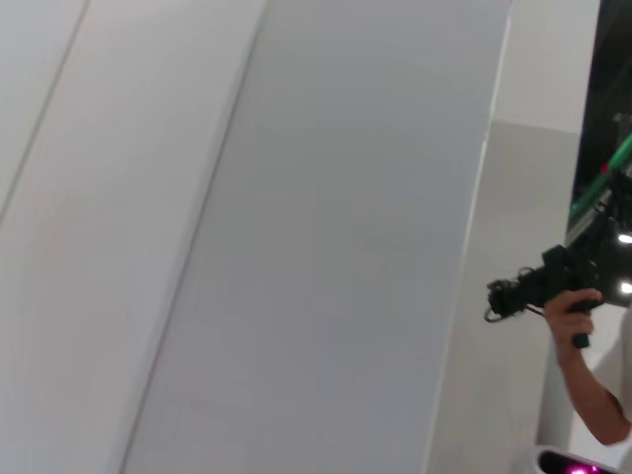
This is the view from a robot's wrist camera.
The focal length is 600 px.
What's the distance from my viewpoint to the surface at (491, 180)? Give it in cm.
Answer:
It's about 187.6 cm away.
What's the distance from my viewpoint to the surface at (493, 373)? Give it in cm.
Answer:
It's about 171.8 cm away.
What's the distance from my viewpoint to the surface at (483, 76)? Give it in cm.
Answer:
It's about 89.8 cm away.
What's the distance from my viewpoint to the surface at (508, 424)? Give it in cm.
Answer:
It's about 167.6 cm away.
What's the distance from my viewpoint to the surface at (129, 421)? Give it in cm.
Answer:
It's about 80.9 cm away.
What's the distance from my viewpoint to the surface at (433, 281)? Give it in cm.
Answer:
It's about 82.4 cm away.
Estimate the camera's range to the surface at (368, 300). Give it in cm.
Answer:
Somewhere near 82.7 cm.
